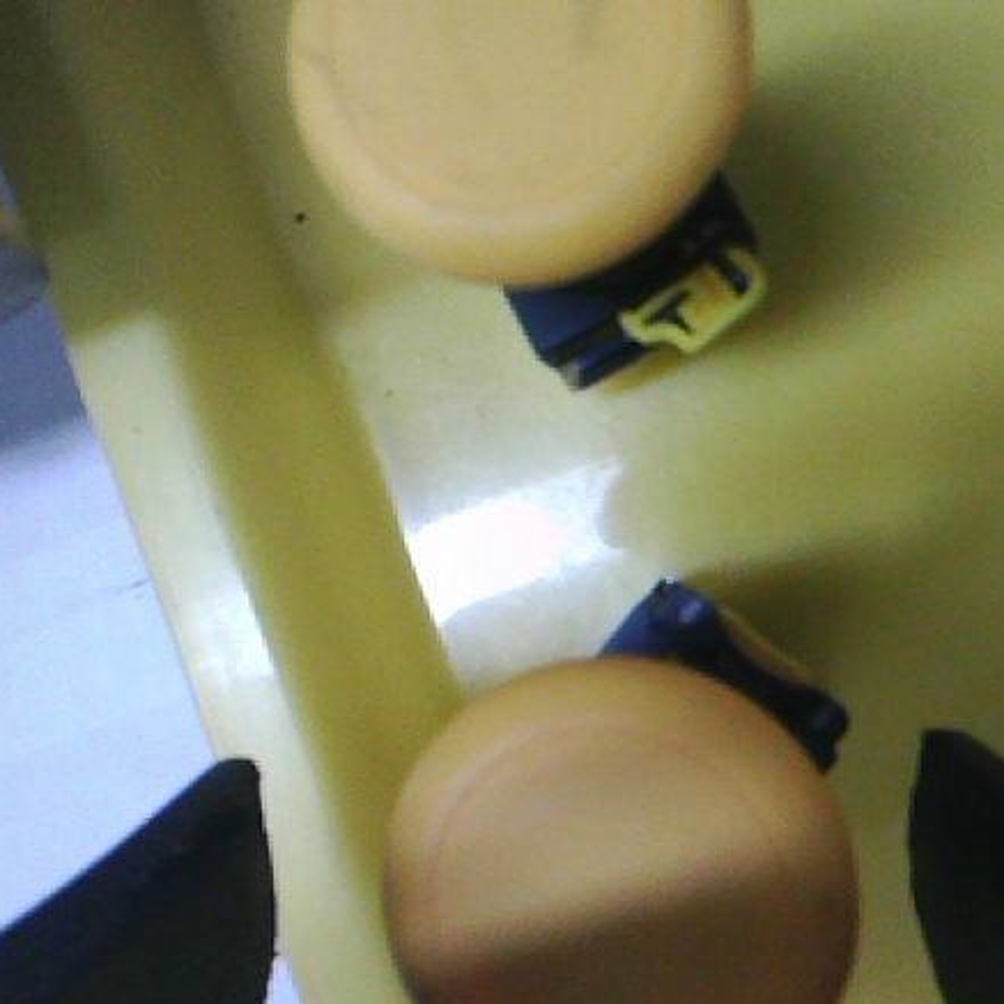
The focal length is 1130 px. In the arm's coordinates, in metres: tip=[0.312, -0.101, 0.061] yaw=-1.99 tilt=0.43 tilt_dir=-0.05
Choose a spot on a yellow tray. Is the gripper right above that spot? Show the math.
Yellow tray: at (995, 465)
Going straight down, the gripper lands at: (607, 835)
Error right in the picture ≈ 0.049 m
Error up in the picture ≈ 0.040 m
Picture right, in the arm's axes = (cos(yaw), sin(yaw)) = (cos(-1.99), sin(-1.99)) = (-0.407, -0.913)
Picture up, in the arm's axes = (-sin(yaw), cos(yaw)) = (0.913, -0.407)
Move = error right × picture right + error up × picture up = 0.049 × (-0.407, -0.913) + 0.040 × (0.913, -0.407) = (0.017, -0.061) m
Goal = tip + move = (0.312, -0.101) + (0.017, -0.061) = (0.329, -0.162) m
Length of the move = √(0.017² + (-0.061)²) = 0.063 m
Lined up (within 0.02 m)? 0.063 ≥ 0.02, so no
